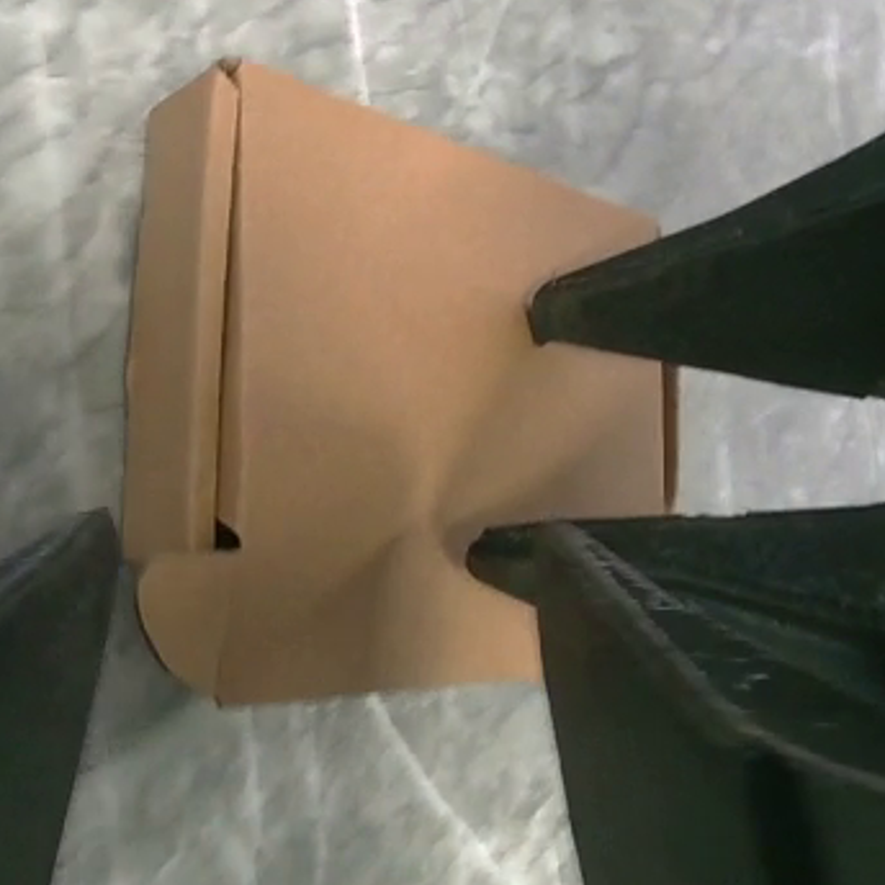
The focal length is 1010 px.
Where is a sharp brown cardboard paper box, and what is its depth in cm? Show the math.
Location: (351, 407)
Opposite edges: (391, 689), (411, 128)
Size in pixels = √((411 - 391)² + (689 - 128)²) = 561 px
True size ≈ 10.5 cm
Depth = focal length · true size / size in pixels = 1010 · 10.5 / 561 = 18.9 cm
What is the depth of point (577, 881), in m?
0.254
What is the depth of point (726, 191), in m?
0.315
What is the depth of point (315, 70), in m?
0.213
